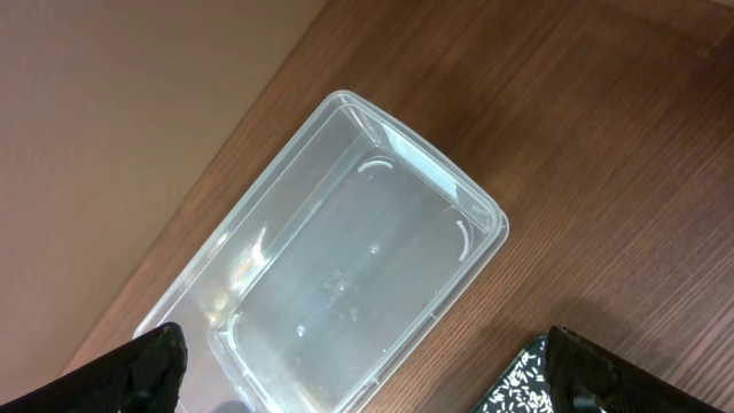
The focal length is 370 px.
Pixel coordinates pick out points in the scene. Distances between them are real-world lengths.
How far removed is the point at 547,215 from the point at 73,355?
0.633 m

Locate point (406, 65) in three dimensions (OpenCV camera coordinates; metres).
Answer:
(0.050, -0.160, 0.427)

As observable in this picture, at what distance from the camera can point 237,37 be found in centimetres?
42.3

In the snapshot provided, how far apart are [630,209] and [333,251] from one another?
0.281 metres

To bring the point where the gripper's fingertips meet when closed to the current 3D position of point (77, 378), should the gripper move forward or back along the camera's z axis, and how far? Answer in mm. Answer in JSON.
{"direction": "back", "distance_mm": 31}

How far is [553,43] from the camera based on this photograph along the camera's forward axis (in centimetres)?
37.3

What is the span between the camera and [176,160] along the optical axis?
0.457 metres

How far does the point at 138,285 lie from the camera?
1.642ft

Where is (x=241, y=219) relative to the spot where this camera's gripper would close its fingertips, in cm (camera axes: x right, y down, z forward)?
(-11.2, -2.1, 24.8)

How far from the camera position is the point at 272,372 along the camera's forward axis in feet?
1.316

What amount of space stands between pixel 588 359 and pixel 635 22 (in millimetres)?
401

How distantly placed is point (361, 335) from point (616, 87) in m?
0.339

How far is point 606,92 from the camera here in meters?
0.345

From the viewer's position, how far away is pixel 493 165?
14.48 inches

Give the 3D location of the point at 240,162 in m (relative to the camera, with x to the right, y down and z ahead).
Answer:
(-0.160, -0.056, 0.483)

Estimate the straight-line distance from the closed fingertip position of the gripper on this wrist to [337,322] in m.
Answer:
0.306

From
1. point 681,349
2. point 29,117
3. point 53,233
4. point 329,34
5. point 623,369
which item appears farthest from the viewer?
point 329,34

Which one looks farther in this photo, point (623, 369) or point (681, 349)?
point (681, 349)

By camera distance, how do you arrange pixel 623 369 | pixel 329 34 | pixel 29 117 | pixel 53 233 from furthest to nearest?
pixel 329 34 > pixel 53 233 > pixel 29 117 > pixel 623 369

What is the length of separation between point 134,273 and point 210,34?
333 mm

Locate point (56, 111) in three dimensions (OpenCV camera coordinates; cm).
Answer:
(-27.9, -8.5, 33.5)

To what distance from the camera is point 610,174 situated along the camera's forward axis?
0.329m

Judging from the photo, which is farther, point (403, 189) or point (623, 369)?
point (403, 189)

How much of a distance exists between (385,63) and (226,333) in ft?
1.200

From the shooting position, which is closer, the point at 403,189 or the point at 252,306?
the point at 403,189

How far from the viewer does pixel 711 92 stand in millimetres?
315

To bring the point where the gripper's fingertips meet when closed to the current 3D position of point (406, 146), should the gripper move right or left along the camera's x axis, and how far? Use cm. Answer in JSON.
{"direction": "right", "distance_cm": 3.7}
